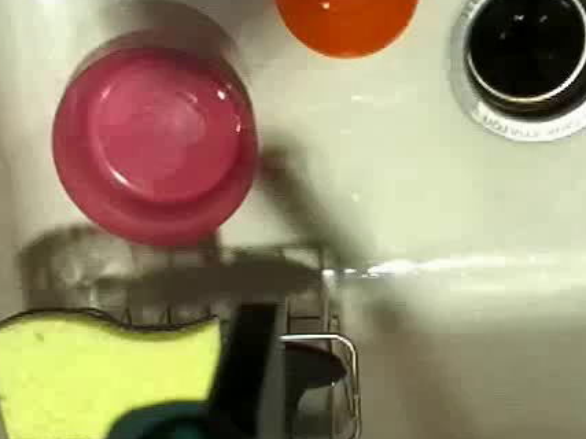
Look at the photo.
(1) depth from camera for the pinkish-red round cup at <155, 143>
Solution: Approximately 64.3 cm
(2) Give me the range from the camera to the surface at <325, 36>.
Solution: Approximately 53.5 cm
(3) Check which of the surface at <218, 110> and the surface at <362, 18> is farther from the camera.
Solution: The surface at <218, 110>
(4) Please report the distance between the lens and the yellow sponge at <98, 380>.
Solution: Approximately 51.1 cm
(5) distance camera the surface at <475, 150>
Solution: Approximately 64.3 cm
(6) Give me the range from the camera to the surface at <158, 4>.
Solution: Approximately 61.8 cm
